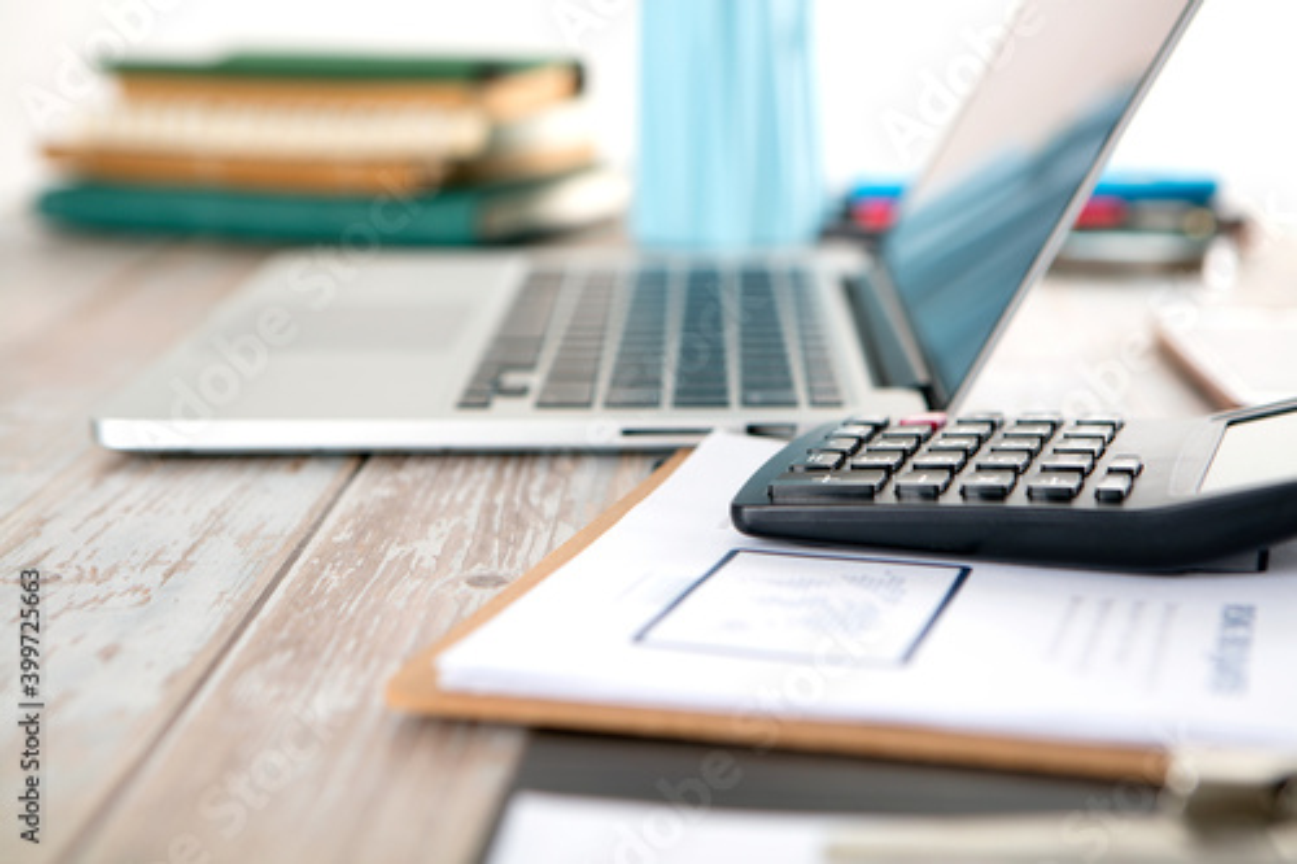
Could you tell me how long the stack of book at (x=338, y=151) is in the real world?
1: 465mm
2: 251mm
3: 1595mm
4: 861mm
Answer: 2
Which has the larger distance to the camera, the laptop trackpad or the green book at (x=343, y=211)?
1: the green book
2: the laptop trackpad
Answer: 1
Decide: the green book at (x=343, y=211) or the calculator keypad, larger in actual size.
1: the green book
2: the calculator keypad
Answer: 1
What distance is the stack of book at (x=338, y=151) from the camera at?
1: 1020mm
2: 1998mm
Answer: 1
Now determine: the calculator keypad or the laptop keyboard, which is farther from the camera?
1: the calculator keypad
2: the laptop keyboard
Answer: 2
